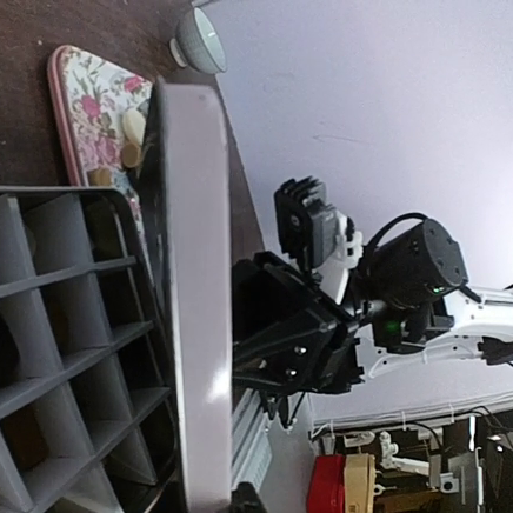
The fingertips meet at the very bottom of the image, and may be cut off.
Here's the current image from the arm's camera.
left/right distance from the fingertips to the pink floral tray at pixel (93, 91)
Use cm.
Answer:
10.2 centimetres left.
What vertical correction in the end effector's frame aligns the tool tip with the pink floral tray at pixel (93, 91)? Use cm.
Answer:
12.2 centimetres up.
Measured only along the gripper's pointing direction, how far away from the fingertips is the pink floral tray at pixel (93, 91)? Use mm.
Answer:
290 millimetres.
